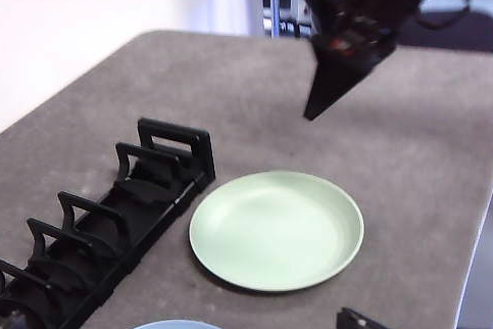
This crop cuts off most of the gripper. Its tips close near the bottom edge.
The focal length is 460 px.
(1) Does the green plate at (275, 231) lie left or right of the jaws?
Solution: right
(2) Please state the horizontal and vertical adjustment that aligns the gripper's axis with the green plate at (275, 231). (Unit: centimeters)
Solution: right 11.3 centimeters and down 12.5 centimeters
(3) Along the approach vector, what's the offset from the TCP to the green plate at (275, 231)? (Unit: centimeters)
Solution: around 41.6 centimeters
